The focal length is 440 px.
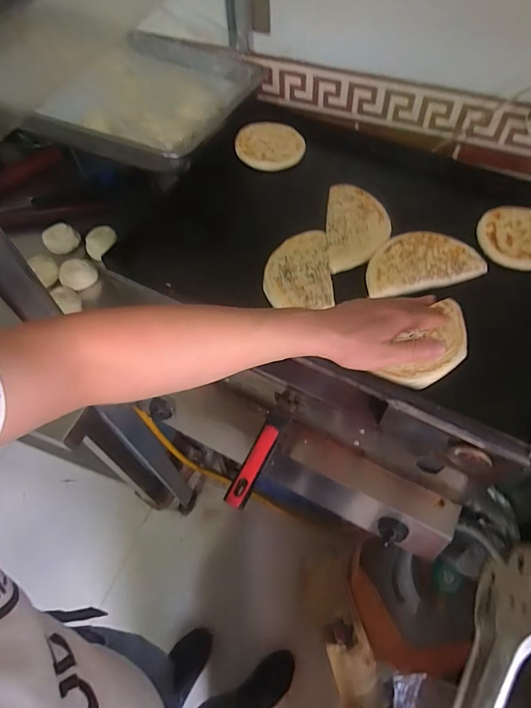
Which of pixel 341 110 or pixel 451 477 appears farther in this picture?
pixel 341 110

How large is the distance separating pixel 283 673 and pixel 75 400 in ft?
4.097

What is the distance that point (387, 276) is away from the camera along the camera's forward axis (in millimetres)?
667

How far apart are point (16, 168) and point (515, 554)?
1263mm

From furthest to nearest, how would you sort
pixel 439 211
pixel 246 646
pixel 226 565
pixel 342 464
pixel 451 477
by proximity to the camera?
1. pixel 226 565
2. pixel 246 646
3. pixel 439 211
4. pixel 342 464
5. pixel 451 477

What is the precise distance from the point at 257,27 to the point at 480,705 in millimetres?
1074

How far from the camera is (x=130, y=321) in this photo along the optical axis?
42.2 cm

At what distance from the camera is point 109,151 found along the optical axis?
0.749 metres

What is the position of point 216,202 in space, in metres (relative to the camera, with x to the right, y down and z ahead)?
(-0.108, -0.346, 1.017)

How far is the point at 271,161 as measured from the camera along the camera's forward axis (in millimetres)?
838

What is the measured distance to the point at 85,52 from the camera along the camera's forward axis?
0.958m

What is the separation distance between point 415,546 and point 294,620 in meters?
0.780

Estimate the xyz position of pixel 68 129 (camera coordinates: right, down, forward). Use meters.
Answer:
(-0.321, -0.368, 0.741)

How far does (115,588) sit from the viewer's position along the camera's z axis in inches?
56.11

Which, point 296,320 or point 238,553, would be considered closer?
point 296,320

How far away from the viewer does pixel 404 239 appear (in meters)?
0.698

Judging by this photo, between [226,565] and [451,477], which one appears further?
[226,565]

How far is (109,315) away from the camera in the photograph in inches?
16.57

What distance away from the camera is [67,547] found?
1.475 m

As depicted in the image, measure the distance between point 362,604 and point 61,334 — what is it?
85.6cm

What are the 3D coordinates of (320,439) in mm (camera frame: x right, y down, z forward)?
(103, 155, 788)

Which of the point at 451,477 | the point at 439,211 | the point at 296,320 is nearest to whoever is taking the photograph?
the point at 296,320

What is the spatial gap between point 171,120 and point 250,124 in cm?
16.3
